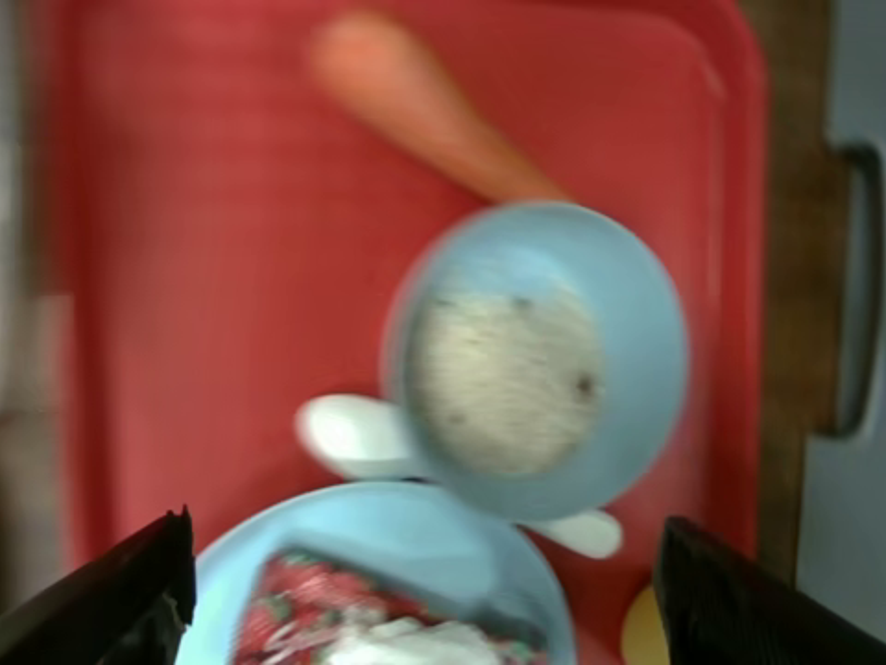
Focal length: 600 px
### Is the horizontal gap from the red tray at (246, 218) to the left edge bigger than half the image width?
No.

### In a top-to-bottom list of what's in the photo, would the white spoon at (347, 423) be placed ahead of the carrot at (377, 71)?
No.

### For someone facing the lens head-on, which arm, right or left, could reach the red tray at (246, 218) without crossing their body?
Right.

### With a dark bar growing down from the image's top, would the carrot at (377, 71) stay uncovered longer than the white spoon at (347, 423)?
No.

